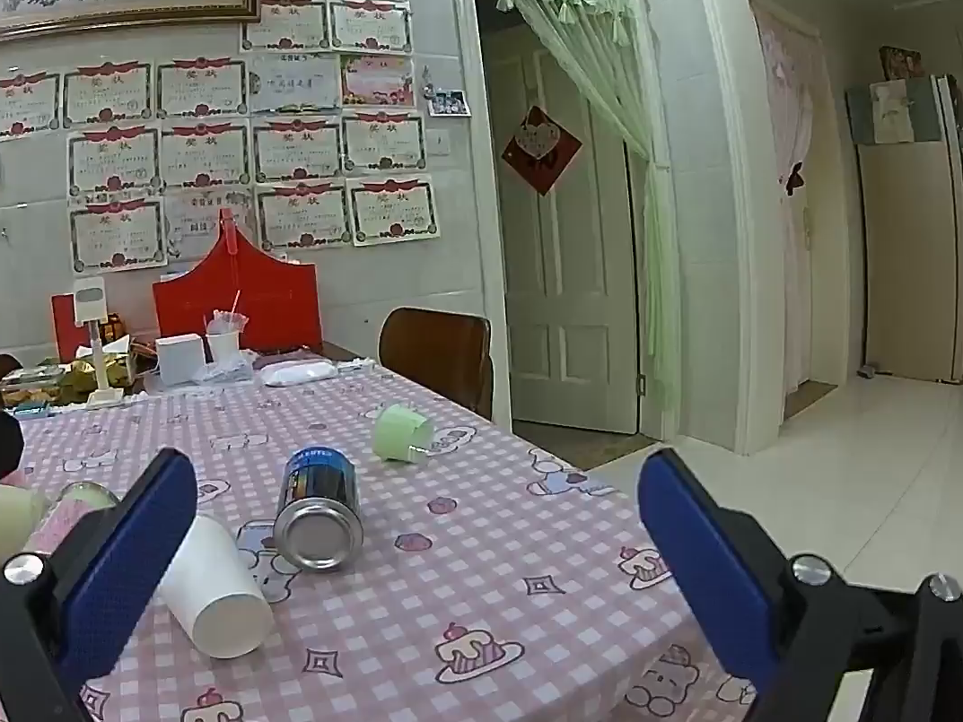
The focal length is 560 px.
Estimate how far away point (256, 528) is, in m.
0.445
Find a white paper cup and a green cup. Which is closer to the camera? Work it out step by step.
White paper cup: pixel (211, 595), depth ≈ 26.6 cm
Green cup: pixel (400, 432), depth ≈ 56.6 cm
Depths: 26.6 < 56.6
Answer: white paper cup
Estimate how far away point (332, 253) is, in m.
1.601
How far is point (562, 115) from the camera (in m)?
2.379
